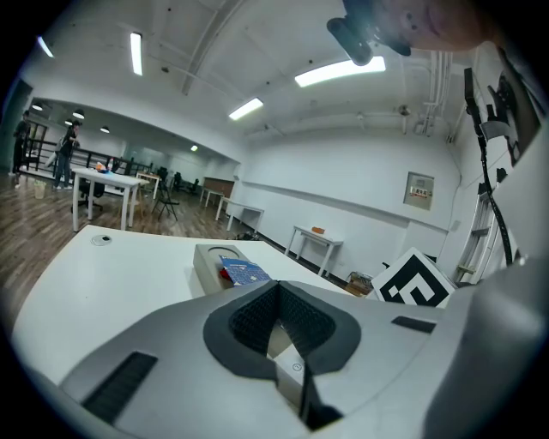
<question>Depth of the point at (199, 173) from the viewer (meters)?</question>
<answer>Roughly 5.230 m from the viewpoint.</answer>
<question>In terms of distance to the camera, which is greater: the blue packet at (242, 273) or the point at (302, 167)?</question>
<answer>The point at (302, 167) is more distant.</answer>
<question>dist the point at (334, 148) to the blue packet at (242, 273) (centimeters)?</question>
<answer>They're about 299.8 cm apart.</answer>
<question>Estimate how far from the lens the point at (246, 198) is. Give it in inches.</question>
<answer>Roughly 166.2 in from the viewpoint.</answer>
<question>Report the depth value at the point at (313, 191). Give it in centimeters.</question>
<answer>The point at (313, 191) sits about 265.7 cm away.</answer>
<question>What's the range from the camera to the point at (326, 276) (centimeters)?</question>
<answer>It's about 224.9 cm away.</answer>
